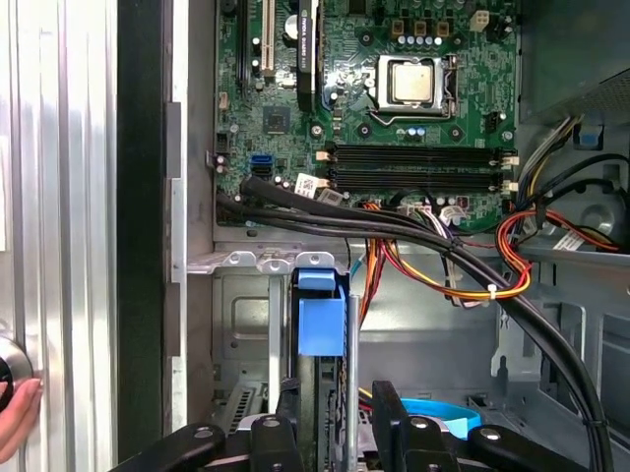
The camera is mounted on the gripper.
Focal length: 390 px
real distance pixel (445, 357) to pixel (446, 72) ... 242mm.
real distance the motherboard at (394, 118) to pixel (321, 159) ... 72mm.
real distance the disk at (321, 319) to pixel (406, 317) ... 180mm.
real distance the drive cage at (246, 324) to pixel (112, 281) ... 121mm.
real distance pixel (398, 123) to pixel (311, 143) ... 73mm.
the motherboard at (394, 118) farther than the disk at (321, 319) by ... 137mm.
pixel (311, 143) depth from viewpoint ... 316mm.
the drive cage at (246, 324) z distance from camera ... 332mm.
